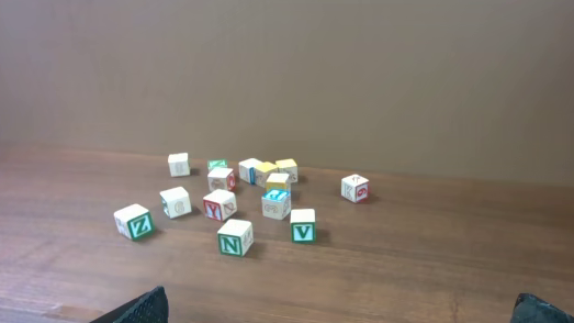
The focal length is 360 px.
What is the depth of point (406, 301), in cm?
35.4
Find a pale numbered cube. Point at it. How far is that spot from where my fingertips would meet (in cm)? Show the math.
Where the fingertips would meet: at (339, 310), depth: about 9.5 cm
Pale numbered cube: at (173, 197), depth: about 48.1 cm
Ahead = object depth - fingertip depth = 48.1 - 9.5 = 38.6 cm
Right of the fingertips: about -22.5 cm
Down from the fingertips: about -1.1 cm
Total distance = sqrt(ahead^2 + right^2 + down^2) = sqrt(38.6^2 + (-22.5)^2 + (-1.1)^2) = 44.7 cm
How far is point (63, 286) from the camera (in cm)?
36.4
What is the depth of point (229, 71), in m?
0.61
